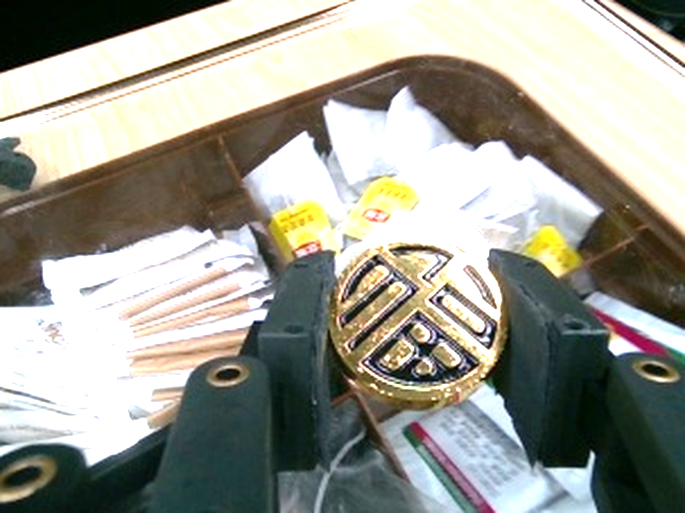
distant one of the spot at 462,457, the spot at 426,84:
spot at 426,84
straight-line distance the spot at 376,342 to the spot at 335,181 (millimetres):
137
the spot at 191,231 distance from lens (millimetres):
218
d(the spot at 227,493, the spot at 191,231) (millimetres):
180
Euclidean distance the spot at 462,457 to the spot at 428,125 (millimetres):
154
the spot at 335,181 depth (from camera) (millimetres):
216
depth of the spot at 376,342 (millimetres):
88
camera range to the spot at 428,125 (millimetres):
239
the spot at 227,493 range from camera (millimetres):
50
